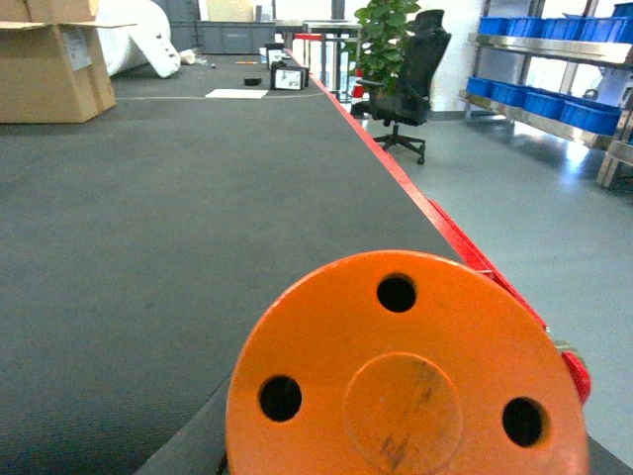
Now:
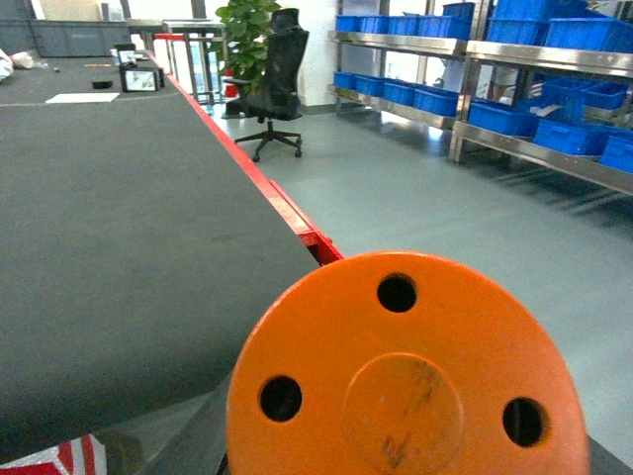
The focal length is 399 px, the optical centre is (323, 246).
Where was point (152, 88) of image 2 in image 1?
[298, 87]
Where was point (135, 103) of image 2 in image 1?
[283, 101]
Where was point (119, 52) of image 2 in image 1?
[268, 51]
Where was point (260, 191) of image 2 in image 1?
[419, 211]
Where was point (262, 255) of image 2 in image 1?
hidden
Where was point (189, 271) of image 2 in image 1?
hidden
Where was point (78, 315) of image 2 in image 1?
[246, 330]
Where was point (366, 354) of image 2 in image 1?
moved
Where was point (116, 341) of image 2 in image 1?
hidden
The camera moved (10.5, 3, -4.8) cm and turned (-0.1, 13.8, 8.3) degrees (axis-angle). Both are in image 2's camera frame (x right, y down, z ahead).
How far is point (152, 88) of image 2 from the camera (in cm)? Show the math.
Same point in image 1: (298, 87)
Lens distortion: small
Corrected for the turn = (298, 87) rotated by (0.1, -13.8, -8.3) degrees = (174, 90)
Shift in x = 174 - 152 = 22 px
Pixels from centre = 174 - 323 = -149 px
Depth = (focal length * move right - pixels from centre * move ahead) / shift = (399 * 10.5 - (-149) * (-4.8)) / 22 = (4189.5 - 715.2) / 22 = 3474.3 / 22 = 157.9 cm
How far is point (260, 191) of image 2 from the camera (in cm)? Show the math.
Same point in image 1: (419, 211)
Lens distortion: small
Corrected for the turn = (419, 211) rotated by (0.1, -13.8, -8.3) degrees = (316, 205)
Shift in x = 316 - 260 = 56 px
Pixels from centre = 316 - 323 = -7 px
Depth = (focal length * move right - pixels from centre * move ahead) / shift = (399 * 10.5 - (-7) * (-4.8)) / 56 = (4189.5 - 33.6) / 56 = 4155.9 / 56 = 74.2 cm
